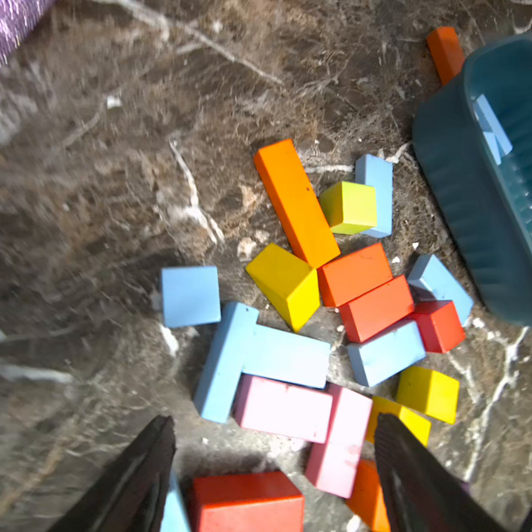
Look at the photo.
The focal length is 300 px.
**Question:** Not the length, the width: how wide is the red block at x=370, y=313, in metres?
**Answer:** 0.029 m

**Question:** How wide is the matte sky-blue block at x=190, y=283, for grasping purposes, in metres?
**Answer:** 0.030 m

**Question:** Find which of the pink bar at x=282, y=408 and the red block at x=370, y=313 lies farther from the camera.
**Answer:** The red block

